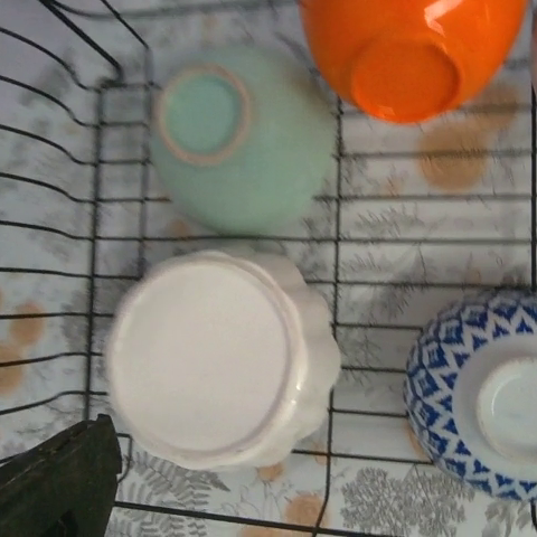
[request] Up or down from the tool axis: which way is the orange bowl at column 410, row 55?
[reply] up
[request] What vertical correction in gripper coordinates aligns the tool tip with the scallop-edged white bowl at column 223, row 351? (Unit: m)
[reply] 0.081 down
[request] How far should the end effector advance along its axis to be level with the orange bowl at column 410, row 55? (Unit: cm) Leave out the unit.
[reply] 16.9
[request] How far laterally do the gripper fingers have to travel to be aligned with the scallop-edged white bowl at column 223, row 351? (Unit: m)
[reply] 0.057 to the left
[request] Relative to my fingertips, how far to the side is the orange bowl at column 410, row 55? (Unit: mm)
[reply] 36 to the right
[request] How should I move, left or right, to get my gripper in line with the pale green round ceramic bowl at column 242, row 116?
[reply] left
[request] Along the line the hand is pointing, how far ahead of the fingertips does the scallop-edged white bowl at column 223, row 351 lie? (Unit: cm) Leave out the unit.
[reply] 14.7
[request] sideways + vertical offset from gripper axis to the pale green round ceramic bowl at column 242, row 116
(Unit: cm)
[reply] 4.6 to the left / 3.6 up
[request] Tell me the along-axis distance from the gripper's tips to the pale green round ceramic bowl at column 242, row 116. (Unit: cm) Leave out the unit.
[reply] 18.8
